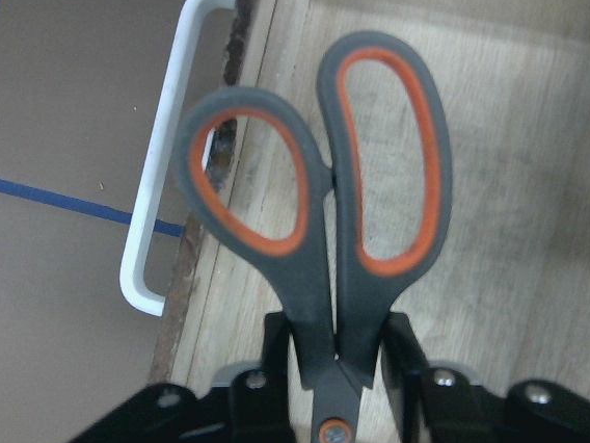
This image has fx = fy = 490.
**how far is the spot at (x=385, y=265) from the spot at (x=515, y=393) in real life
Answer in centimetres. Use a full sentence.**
Between the spot at (x=515, y=393) and the spot at (x=385, y=265), the distance is 4.5 centimetres.

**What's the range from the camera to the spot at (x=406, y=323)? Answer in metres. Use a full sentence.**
Measured from the camera, the spot at (x=406, y=323) is 0.132 metres away.

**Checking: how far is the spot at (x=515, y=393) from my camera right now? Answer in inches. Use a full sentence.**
Measured from the camera, the spot at (x=515, y=393) is 3.8 inches away.

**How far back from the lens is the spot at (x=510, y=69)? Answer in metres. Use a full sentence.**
The range from the camera to the spot at (x=510, y=69) is 0.257 metres.

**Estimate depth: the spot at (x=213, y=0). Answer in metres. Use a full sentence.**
The spot at (x=213, y=0) sits 0.237 metres from the camera.

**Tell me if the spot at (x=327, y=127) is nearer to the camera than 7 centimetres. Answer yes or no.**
no

